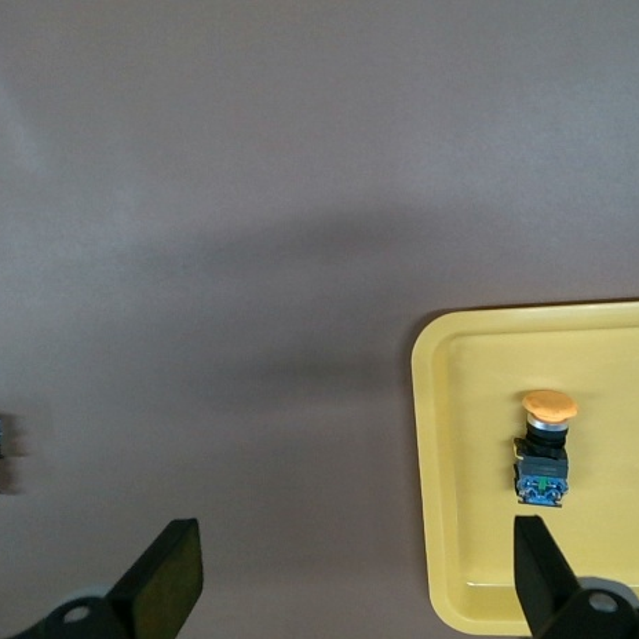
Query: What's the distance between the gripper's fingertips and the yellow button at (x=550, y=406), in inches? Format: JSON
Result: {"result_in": 9.5}
